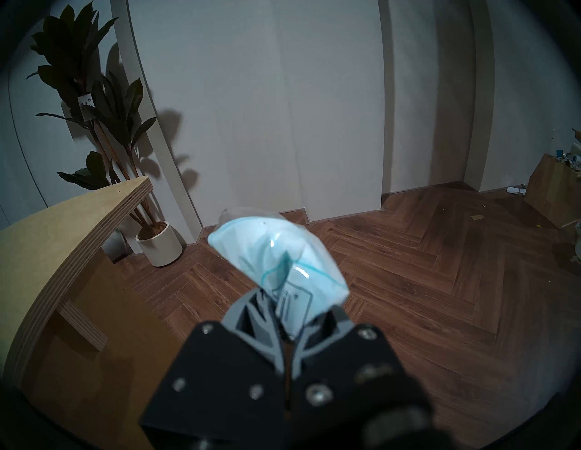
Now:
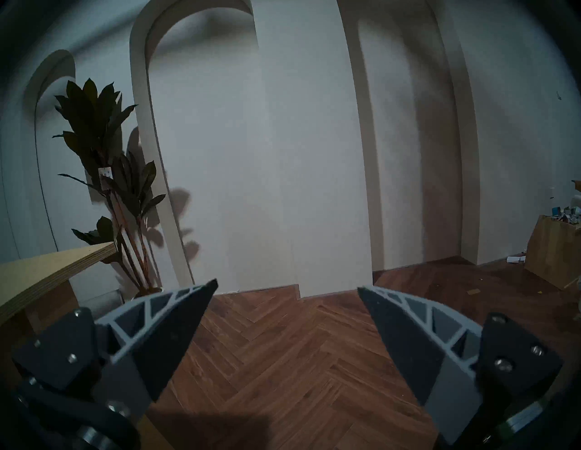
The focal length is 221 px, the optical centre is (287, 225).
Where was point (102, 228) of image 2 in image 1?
[92, 164]
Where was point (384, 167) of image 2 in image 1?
[400, 83]
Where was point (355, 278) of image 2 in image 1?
[364, 202]
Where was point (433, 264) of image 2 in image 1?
[437, 188]
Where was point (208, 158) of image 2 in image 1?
[200, 70]
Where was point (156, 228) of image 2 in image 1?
[150, 157]
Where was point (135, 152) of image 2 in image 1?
[116, 72]
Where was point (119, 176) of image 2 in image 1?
[101, 102]
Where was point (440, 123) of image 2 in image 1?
[459, 43]
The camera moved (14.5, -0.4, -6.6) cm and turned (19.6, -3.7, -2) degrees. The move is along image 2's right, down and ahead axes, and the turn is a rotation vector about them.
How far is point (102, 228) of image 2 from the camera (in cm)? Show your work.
In image 1: (92, 164)
Lens distortion: too large to triangulate
Estimated depth ≈ 102.6 cm
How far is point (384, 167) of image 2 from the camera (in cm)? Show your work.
In image 1: (400, 83)
Lens distortion: too large to triangulate
Estimated depth ≈ 145.0 cm
